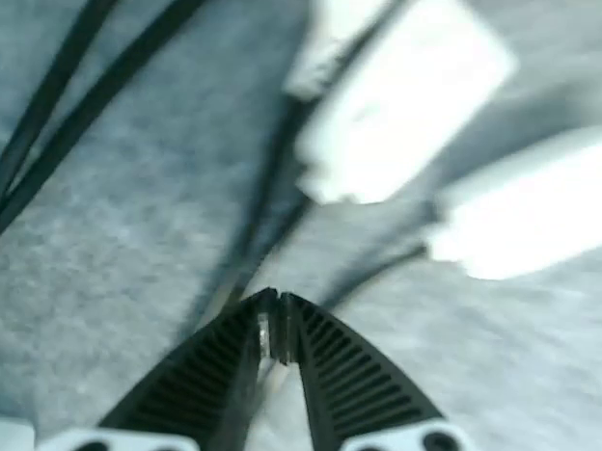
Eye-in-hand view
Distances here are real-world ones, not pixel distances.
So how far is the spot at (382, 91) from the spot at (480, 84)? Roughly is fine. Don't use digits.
Three centimetres

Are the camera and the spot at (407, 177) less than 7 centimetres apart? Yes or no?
No

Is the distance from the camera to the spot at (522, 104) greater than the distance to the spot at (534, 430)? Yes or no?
No

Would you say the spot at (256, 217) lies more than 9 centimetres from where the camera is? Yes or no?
Yes

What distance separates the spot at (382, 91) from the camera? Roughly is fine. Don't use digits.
Twelve centimetres

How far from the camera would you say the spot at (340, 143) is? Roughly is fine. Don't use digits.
Thirteen centimetres

